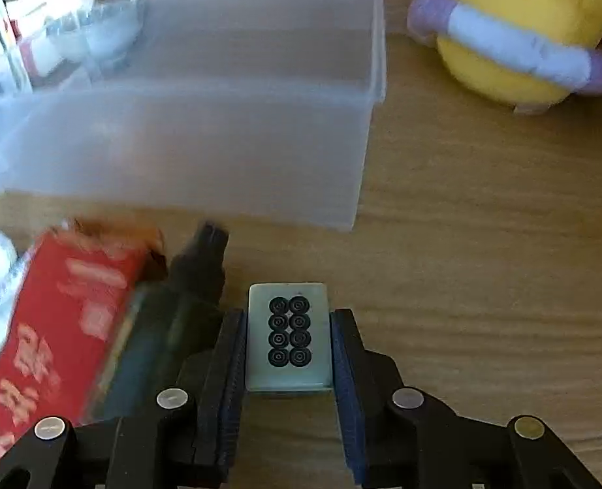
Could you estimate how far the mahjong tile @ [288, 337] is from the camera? 11.3 centimetres
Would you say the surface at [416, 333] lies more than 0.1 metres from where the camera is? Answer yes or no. yes
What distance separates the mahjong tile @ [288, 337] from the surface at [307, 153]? 7.6 centimetres
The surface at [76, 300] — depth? 13.3 centimetres
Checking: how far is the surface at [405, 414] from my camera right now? 7.3 centimetres
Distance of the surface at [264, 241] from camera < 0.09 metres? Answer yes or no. no
